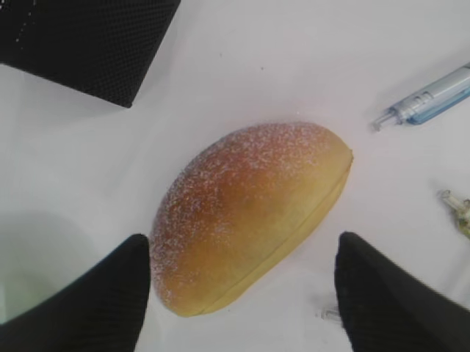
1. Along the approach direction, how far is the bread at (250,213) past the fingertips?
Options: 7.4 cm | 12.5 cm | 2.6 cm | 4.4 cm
2.6 cm
